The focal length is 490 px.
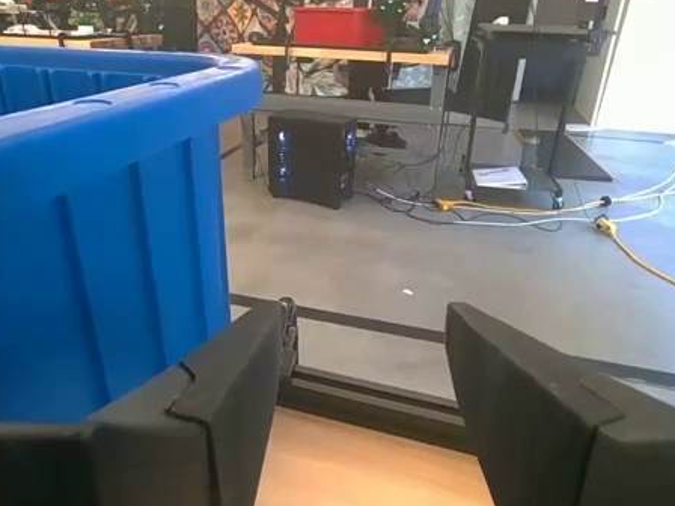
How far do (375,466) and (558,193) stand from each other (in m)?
2.890

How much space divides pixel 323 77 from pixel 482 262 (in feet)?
5.385

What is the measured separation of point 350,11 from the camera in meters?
2.592

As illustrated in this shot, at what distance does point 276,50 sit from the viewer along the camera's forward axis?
2750 mm

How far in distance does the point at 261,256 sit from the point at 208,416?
7.351 feet

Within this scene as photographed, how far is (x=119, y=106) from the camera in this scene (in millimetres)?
125

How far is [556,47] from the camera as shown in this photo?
2.599 m

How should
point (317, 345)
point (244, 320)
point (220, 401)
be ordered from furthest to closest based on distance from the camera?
point (317, 345)
point (244, 320)
point (220, 401)

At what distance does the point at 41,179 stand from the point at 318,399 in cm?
25.7

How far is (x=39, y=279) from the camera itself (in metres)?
0.117

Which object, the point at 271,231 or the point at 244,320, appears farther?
the point at 271,231

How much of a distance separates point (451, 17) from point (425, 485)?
3122mm

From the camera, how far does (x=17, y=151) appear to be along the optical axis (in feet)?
0.308

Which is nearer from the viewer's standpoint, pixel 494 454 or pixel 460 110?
pixel 494 454

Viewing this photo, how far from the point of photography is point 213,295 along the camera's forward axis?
220mm

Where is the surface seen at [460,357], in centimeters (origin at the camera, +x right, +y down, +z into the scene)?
(2.4, 2.1, 9.9)

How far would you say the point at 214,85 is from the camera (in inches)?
6.77

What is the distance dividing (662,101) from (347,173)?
10.613 feet

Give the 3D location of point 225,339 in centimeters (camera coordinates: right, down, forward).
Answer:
(-1.9, 1.5, 8.4)

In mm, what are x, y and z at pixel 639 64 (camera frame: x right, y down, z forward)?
(2551, -1600, 4175)

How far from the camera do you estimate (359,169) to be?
9.850ft

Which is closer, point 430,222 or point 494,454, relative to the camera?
point 494,454

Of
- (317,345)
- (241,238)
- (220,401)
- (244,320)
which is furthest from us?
(241,238)
